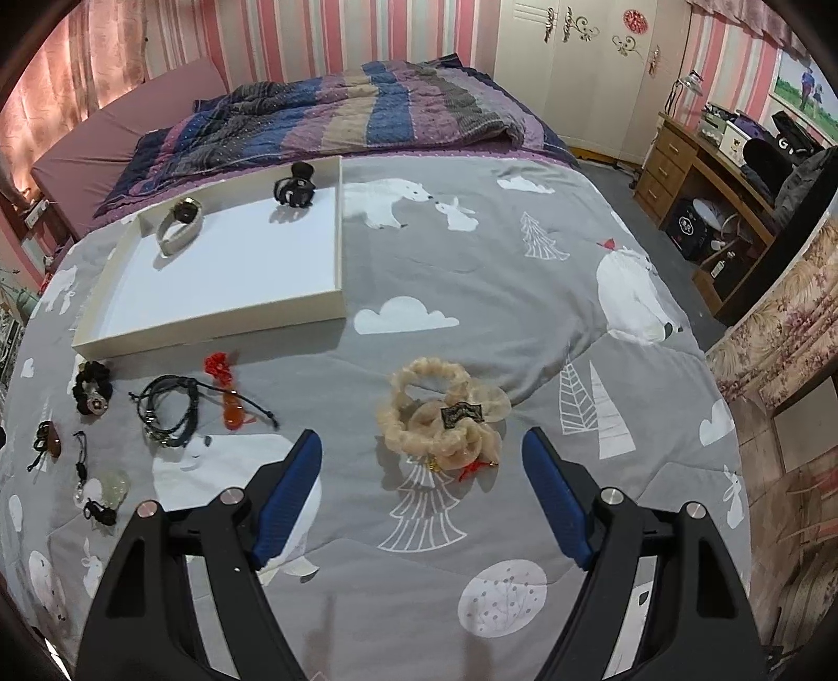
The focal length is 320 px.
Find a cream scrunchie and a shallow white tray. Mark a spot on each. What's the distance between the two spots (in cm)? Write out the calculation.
Cream scrunchie: pixel (445, 414), depth: about 20.0 cm
Shallow white tray: pixel (210, 319), depth: about 21.9 cm
Difference in the image plane: about 19.5 cm
Depth difference = 21.9 - 20.0 = 1.9 cm
Straight-line distance = sqrt(difference in the image plane^2 + depth difference^2) = sqrt(19.5^2 + 1.9^2) = 19.6 cm
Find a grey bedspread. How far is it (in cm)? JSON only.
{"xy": [472, 293], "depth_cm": 27.4}
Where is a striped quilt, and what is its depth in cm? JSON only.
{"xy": [367, 104], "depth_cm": 114.3}
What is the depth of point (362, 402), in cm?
22.1
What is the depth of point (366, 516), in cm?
18.0
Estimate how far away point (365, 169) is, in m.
0.385
